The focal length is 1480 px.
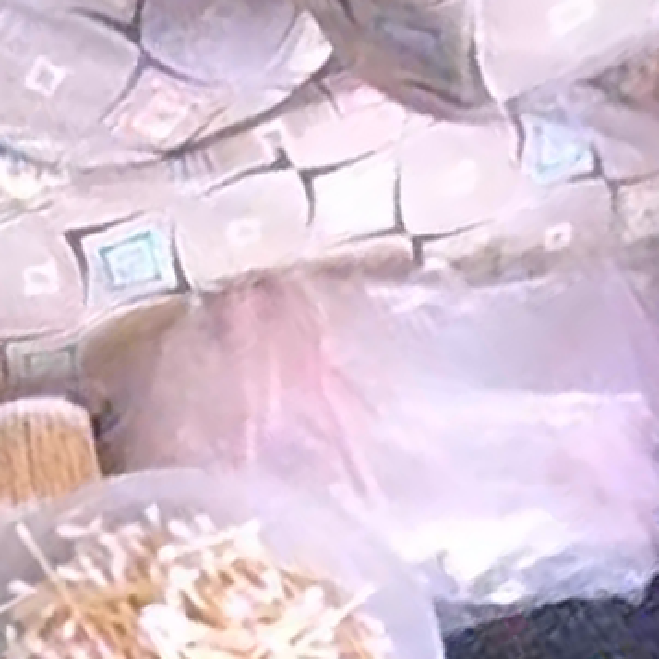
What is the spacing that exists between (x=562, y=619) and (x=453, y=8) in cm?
26.5

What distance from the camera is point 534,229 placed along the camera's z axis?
72.2 cm

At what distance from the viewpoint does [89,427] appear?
63.7cm

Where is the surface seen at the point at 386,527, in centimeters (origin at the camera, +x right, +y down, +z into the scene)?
(2.3, 8.0, 60.1)

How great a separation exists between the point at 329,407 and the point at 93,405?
11.7 centimetres

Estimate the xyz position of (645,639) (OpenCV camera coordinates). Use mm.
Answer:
(126, 125, 598)

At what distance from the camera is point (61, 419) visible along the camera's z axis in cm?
62.2

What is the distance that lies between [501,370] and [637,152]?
158 millimetres

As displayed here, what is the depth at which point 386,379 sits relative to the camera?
0.630 m

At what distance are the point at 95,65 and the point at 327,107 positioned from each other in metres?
0.104

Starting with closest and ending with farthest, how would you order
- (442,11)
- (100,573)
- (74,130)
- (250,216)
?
(442,11), (100,573), (74,130), (250,216)

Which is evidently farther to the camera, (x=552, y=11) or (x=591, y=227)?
(x=591, y=227)

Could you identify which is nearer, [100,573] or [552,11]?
[552,11]

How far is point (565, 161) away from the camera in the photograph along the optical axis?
0.709m

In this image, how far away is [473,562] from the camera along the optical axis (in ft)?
1.977

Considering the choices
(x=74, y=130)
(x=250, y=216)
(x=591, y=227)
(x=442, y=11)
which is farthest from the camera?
(x=591, y=227)

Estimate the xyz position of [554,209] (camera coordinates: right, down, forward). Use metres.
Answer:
(0.106, -0.056, 0.720)

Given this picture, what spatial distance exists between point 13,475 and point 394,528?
0.156 meters

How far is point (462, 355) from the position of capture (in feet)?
2.116

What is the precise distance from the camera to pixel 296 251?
2.209ft

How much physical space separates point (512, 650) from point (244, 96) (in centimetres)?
24.9

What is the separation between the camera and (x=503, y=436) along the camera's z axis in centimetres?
63.1

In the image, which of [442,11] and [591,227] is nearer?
[442,11]
